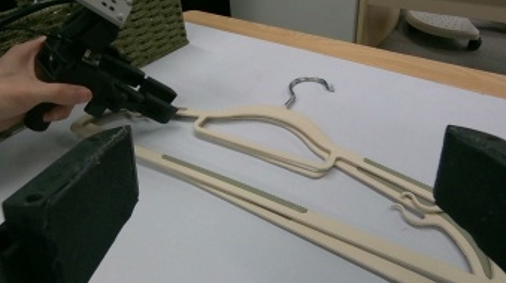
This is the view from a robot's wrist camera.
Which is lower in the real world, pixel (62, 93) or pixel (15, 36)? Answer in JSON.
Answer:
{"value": "pixel (62, 93)"}
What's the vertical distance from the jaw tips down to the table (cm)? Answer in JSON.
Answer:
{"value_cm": 14.7}
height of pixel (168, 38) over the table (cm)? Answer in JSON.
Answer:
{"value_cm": 2.4}
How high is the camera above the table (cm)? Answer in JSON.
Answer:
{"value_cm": 22.0}
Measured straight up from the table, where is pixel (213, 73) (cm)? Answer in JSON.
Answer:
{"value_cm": 0.0}
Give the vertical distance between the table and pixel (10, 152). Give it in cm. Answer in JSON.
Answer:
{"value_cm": 0.0}
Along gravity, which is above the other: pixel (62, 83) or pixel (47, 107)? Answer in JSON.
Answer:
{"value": "pixel (62, 83)"}
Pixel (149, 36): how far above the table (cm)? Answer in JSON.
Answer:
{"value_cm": 4.1}
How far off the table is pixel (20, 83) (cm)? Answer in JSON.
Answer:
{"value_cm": 8.9}
